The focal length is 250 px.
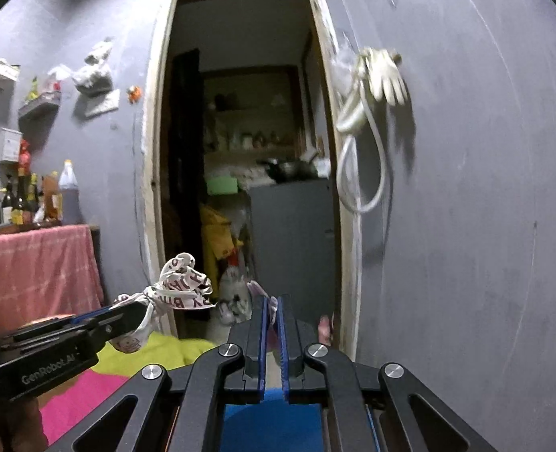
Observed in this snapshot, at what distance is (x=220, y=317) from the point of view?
156.0cm

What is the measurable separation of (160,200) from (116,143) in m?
0.292

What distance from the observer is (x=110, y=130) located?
2.443 feet

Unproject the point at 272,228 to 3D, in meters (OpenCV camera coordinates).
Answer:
(-0.025, 0.013, 1.187)

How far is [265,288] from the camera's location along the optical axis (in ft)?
3.936

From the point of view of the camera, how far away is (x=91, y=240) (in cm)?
75.9

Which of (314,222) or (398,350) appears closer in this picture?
(398,350)

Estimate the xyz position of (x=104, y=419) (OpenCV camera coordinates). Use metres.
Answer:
(-0.046, 0.051, 0.037)

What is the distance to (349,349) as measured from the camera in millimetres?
880

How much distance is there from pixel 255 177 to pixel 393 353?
1.714m

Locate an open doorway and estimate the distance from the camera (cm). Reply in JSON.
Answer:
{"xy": [246, 130], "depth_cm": 205.0}

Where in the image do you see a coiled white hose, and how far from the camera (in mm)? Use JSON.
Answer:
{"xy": [362, 146], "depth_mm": 799}

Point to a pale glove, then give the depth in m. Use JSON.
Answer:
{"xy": [386, 78], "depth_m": 0.540}

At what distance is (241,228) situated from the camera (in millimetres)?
1846

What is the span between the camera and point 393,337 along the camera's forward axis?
0.735 metres

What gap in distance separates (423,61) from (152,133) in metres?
0.902

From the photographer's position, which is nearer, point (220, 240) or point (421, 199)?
point (421, 199)

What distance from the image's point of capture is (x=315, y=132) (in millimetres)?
1829

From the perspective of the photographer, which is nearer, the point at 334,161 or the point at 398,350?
the point at 398,350

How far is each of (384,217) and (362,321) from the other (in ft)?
1.329
